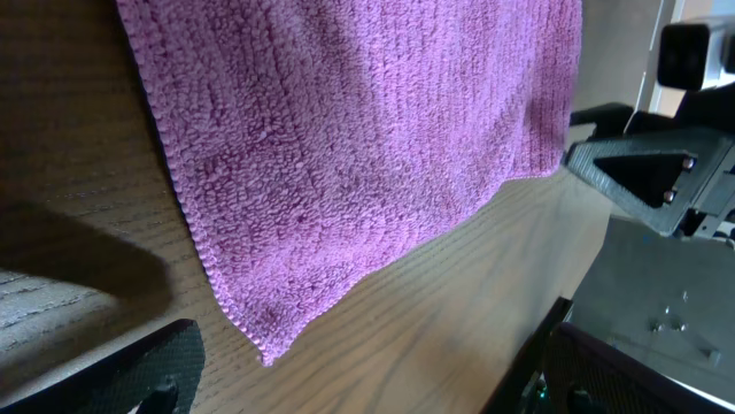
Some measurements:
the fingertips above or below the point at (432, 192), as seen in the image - below
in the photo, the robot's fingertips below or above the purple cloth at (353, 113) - below
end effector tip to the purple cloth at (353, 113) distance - 0.078 metres
